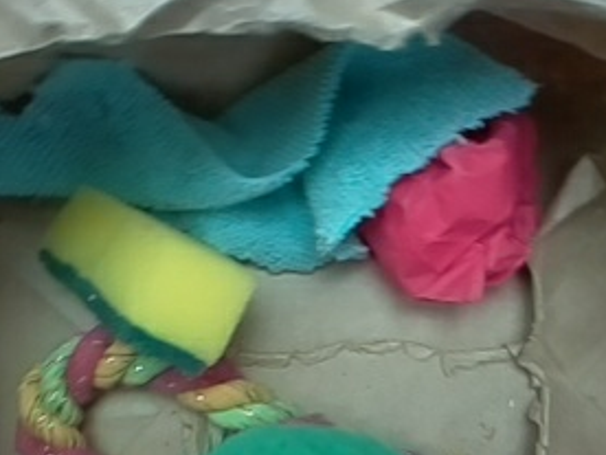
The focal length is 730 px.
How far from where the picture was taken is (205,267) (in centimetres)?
19.0

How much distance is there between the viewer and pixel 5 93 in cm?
19.3

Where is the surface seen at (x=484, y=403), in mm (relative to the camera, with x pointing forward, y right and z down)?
(228, 58, 55)

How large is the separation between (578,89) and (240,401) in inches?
5.45

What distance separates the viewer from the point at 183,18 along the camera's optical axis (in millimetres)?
120

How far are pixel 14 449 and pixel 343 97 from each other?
142 mm

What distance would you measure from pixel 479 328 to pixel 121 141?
0.404 ft

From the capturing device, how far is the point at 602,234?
0.746 ft

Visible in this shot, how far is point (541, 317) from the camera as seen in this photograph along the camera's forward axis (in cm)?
22.6

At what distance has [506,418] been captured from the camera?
0.746ft

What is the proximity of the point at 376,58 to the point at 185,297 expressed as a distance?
0.08 meters

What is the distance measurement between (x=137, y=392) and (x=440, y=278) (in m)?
0.10

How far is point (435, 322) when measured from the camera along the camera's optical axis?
0.23 metres

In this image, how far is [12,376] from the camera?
8.43 inches

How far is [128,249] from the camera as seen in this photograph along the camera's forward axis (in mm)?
188

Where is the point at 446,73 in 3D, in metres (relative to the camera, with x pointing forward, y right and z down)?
(0.181, 0.034, -0.037)

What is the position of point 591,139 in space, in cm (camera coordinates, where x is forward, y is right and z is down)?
(22.7, 8.8, -2.7)

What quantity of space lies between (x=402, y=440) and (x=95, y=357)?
0.10 meters
